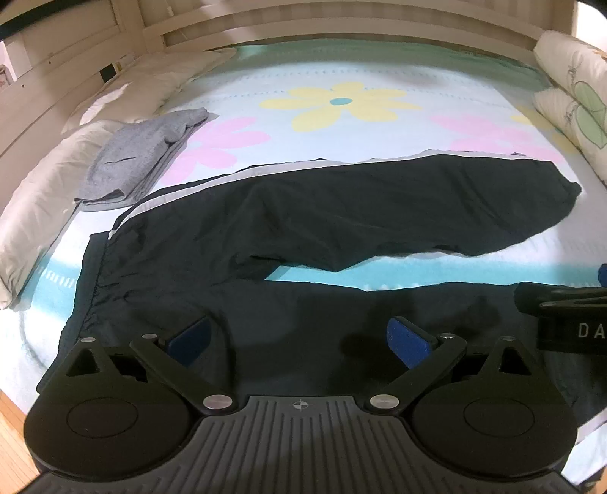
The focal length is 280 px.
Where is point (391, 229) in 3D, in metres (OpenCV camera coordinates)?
(0.103, -0.034, 0.334)

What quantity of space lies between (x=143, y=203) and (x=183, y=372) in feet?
1.32

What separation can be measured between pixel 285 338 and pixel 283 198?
0.19m

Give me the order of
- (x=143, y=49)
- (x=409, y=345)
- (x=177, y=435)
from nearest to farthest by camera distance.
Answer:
(x=177, y=435), (x=409, y=345), (x=143, y=49)

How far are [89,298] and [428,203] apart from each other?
0.47 metres

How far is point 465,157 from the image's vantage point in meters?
0.40

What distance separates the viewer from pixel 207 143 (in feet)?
1.66

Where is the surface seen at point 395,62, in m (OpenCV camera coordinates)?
(0.290, -0.622, 0.733)

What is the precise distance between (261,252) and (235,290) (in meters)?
0.05

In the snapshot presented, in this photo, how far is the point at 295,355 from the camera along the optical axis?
251mm

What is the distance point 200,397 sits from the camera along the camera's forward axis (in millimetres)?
66

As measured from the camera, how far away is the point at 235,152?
469 millimetres

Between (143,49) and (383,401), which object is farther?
(143,49)

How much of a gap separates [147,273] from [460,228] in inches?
15.58

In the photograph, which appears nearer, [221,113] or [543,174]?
[543,174]

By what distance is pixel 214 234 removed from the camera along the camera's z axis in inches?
13.65

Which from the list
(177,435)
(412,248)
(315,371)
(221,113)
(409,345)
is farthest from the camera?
(221,113)

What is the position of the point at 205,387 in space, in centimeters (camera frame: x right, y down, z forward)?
(-2.7, 3.5, 7.0)

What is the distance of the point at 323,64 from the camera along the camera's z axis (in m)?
0.75

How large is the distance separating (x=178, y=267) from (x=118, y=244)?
0.13m

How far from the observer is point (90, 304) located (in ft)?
0.97

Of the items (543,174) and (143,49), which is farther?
(143,49)

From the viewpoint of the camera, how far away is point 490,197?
35.0 cm
